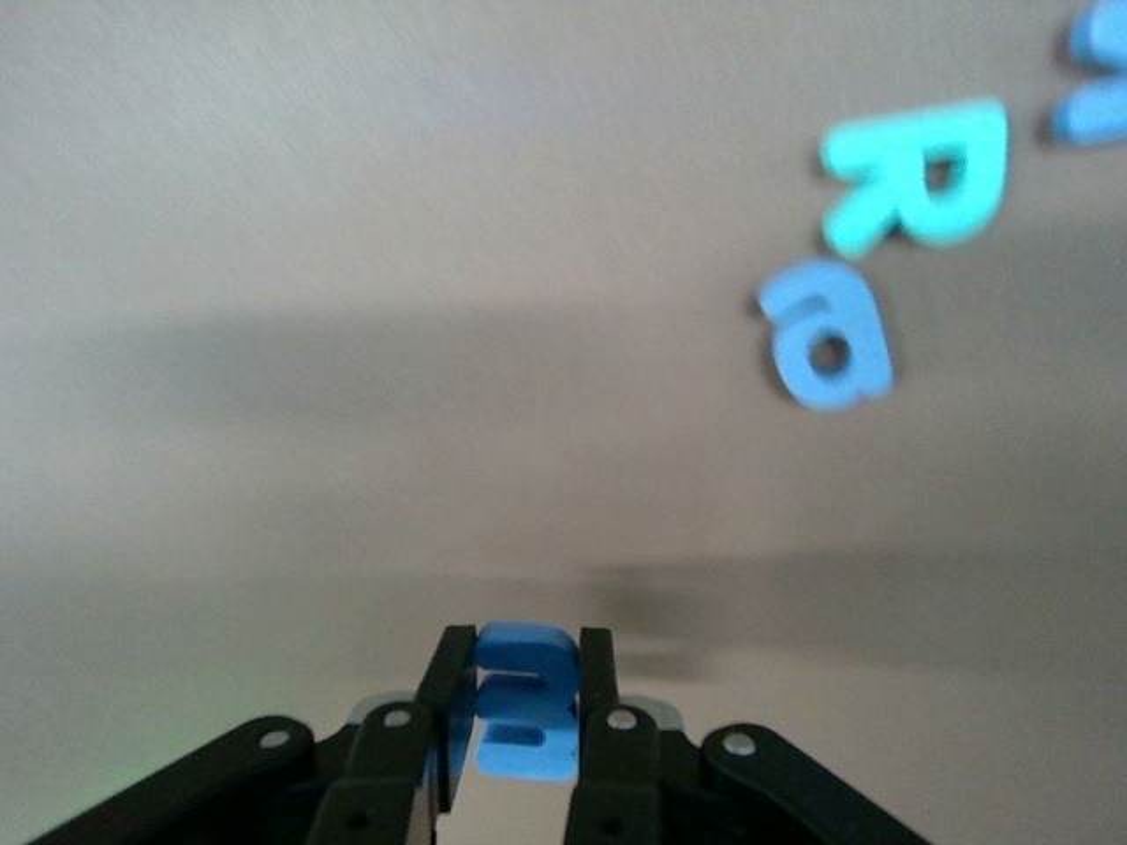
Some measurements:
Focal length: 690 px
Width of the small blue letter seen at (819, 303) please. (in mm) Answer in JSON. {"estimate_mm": 23}
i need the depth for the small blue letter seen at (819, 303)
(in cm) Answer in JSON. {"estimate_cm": 15.2}
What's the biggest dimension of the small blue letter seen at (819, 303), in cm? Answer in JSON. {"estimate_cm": 3.5}
